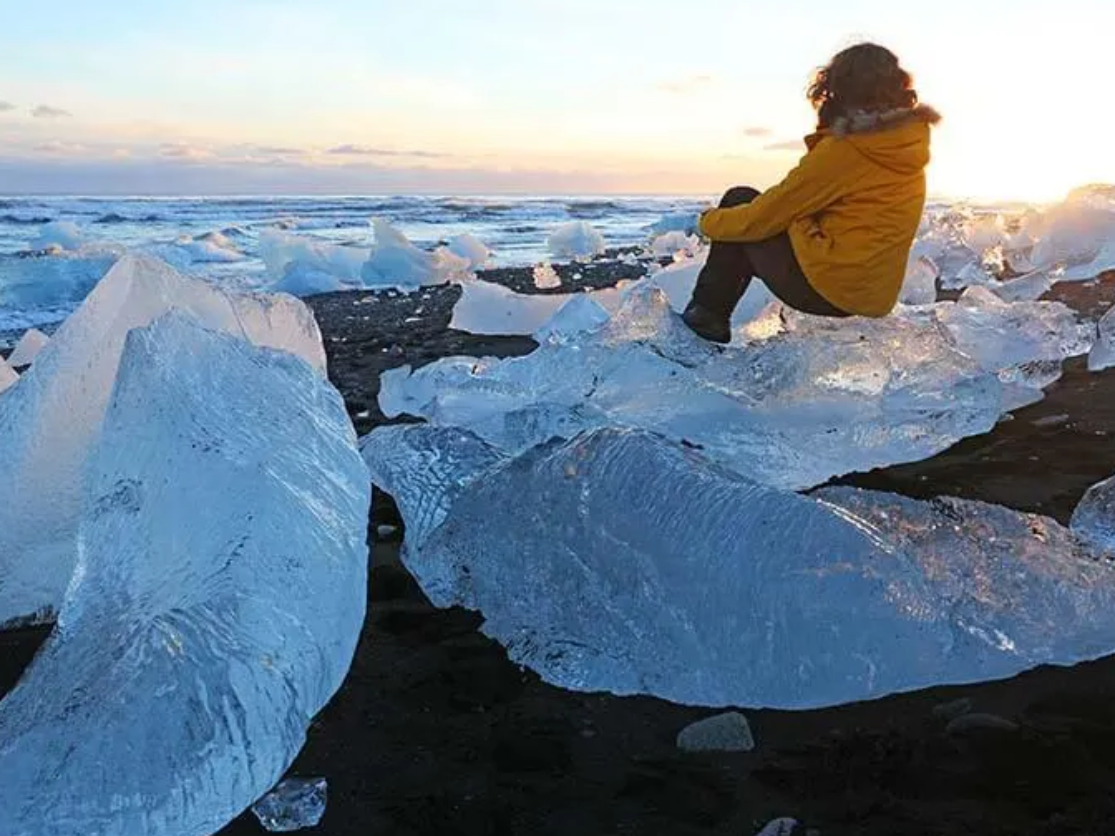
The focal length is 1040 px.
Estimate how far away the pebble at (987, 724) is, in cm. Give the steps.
Endpoints: (945, 727), (1019, 725)
Real size ≈ 11.0 cm
Size in pixels = √((1019 - 945)² + (727 - 725)²) = 74 px
Depth = focal length · real size / size in pixels = 1040 · 11.0 / 74 = 154.6 cm
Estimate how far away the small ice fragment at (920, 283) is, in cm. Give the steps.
Endpoints: (918, 256), (918, 305)
Real size ≈ 27.3 cm
Size in pixels = 305 - 256 = 49 px
Depth = focal length · real size / size in pixels = 1040 · 27.3 / 49 = 579.4 cm
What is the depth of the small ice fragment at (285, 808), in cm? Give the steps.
Endpoints: (251, 807), (326, 807)
Real size ≈ 10.2 cm
Size in pixels = 326 - 251 = 75 px
Depth = focal length · real size / size in pixels = 1040 · 10.2 / 75 = 141.4 cm
